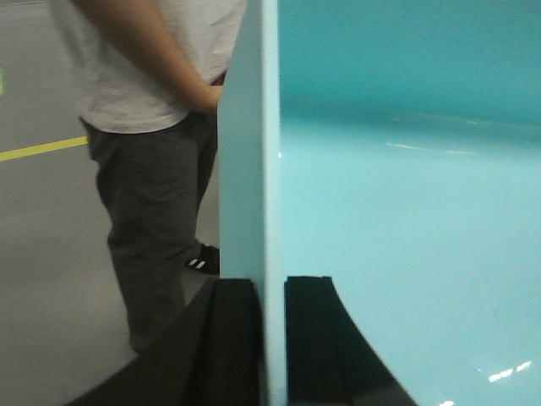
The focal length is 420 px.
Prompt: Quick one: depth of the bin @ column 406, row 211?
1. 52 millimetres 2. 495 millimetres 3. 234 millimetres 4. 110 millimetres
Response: 3

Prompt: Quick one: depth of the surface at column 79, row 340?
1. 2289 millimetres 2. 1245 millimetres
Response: 2

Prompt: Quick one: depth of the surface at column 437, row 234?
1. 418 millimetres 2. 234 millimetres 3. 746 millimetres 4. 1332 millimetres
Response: 2

